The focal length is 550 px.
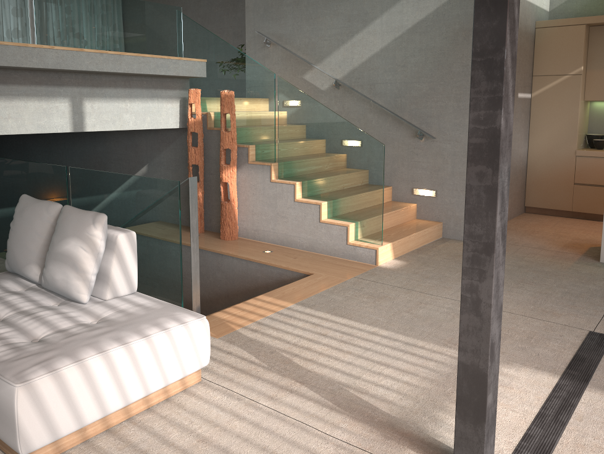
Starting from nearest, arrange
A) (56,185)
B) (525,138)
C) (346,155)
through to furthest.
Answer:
(56,185) < (346,155) < (525,138)

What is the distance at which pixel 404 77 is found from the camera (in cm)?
609

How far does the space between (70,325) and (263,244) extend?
3.23m

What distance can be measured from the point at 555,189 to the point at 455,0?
3.07 metres

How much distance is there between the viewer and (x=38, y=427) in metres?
2.23

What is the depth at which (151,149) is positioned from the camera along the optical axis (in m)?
6.89

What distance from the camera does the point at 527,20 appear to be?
264 inches

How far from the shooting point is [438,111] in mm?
5924

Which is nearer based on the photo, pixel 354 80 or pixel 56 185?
pixel 56 185

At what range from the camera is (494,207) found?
1967mm

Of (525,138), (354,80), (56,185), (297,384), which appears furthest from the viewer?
(525,138)

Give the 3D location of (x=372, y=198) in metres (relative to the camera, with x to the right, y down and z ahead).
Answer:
(0.66, -0.27, 5.10)

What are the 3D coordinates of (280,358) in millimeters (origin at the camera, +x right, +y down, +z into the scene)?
(-125, 763, 3262)

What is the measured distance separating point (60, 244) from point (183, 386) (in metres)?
1.06

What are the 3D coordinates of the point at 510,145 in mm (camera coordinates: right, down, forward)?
(768, -302, 1994)

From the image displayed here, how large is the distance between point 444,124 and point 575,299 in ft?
7.96

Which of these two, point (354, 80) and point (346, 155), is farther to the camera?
point (354, 80)

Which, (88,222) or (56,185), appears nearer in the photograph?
(88,222)

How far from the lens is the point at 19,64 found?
446 cm

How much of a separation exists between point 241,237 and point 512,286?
291cm

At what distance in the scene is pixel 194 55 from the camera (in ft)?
20.5

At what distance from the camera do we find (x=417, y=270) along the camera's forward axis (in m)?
4.94

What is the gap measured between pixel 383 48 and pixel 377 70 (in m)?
0.26
